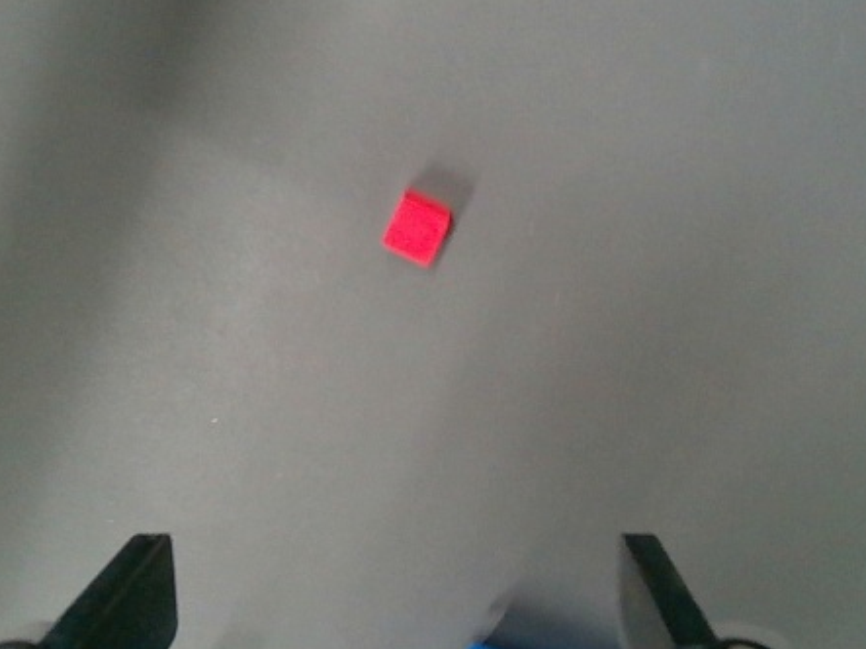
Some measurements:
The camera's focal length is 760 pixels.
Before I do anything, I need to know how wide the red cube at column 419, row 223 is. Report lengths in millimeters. Looks like 39 millimeters.
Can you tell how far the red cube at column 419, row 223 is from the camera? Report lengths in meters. About 0.541 meters from the camera.
